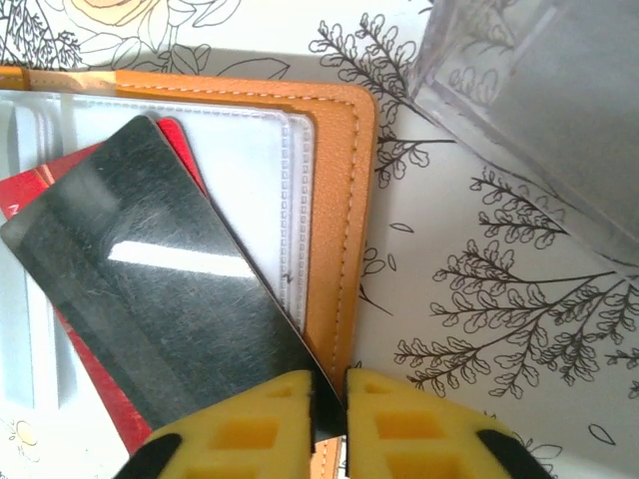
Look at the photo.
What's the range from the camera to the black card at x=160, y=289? Around 9.1 cm
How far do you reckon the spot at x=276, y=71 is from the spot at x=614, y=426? Around 10.2 cm
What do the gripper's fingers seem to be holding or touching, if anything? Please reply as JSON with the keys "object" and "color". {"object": "card", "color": "black"}
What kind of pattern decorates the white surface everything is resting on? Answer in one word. Floral
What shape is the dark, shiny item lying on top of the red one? Rectangle with rounded corners
